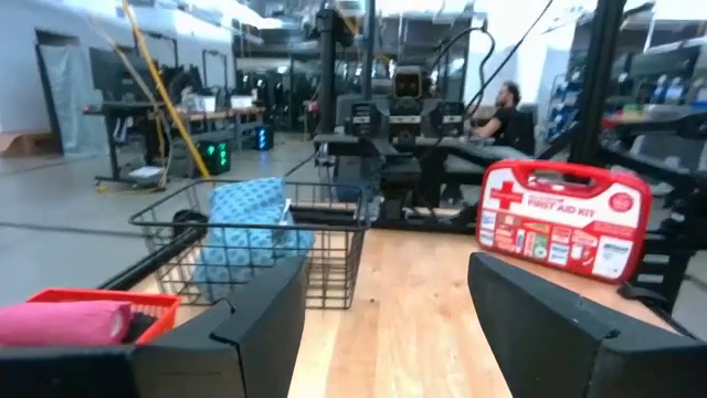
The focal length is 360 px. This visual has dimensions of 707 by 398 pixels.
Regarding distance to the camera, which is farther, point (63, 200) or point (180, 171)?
point (180, 171)

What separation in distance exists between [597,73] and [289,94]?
5.300 meters

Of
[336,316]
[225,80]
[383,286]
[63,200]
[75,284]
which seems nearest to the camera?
[336,316]

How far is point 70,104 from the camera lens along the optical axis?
4952 millimetres

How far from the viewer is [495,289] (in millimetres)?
89

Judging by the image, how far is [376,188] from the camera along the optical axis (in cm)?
76.0

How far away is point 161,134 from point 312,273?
4.148 meters

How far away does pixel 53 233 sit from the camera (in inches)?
104.04

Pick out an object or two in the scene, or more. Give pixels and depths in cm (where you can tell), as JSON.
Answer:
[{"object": "pink tube", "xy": [64, 324], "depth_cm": 31.1}, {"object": "blue patterned cloth", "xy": [249, 221]}]

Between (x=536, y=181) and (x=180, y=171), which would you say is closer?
(x=536, y=181)

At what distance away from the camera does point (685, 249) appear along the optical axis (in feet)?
2.317

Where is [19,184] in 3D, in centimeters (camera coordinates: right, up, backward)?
(-363.7, 20.1, -381.8)

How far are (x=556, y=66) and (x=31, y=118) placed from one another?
7.097 meters

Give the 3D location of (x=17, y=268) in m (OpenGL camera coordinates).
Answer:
(-2.043, -0.394, -2.132)

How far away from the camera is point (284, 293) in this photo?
80 mm

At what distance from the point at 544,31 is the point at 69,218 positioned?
5.615 m

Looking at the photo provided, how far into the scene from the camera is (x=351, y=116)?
60.4 centimetres

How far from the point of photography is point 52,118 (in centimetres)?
496.7
